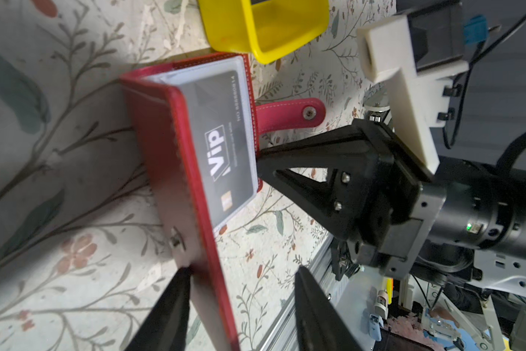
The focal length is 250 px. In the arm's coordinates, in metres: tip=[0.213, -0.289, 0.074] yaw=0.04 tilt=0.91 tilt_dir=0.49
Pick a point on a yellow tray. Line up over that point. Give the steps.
Yellow tray: pixel (250, 36)
Going straight down, the gripper lands at: (152, 232)
Gap right in the picture ≈ 0.031 m
Gap up in the picture ≈ 0.093 m
Picture right, in the arm's axes = (cos(yaw), sin(yaw)) = (cos(0.04), sin(0.04)) = (0.999, 0.040)
Picture up, in the arm's axes = (-sin(yaw), cos(yaw)) = (-0.040, 0.999)
Move = gap right × picture right + gap up × picture up = 0.031 × (0.999, 0.040) + 0.093 × (-0.040, 0.999) = (0.027, 0.094) m
New position = tip + move = (0.213, -0.289) + (0.027, 0.094) = (0.240, -0.195) m
Distance to move = √(0.027² + 0.094²) = 0.098 m
Lined up already (within 0.02 m)? 0.098 ≥ 0.02, so no
